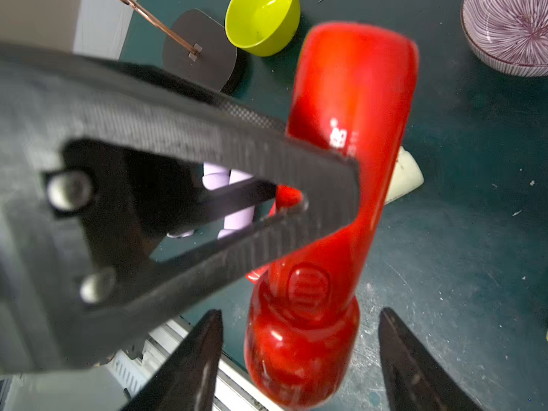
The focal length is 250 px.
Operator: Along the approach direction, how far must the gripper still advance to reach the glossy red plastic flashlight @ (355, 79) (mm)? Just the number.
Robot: 8
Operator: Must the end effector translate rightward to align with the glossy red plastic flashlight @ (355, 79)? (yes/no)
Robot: Yes
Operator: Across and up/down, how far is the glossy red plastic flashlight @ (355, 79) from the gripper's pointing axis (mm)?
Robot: right by 15, up by 80
